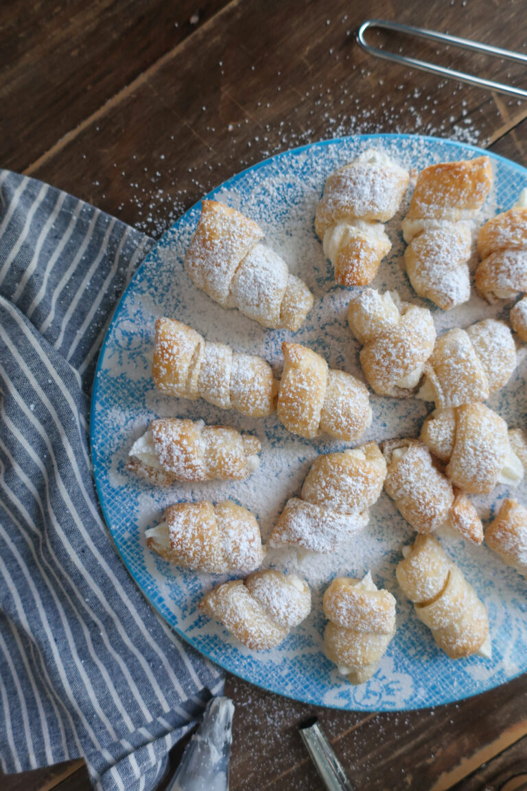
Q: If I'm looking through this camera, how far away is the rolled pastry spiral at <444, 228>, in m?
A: 0.293
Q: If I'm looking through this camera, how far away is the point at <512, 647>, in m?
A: 0.327
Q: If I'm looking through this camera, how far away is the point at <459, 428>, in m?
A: 0.302
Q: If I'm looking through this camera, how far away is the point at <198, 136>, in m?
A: 0.316
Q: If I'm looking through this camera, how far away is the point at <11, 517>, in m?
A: 0.325
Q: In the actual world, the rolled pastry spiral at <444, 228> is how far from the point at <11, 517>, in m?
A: 0.286
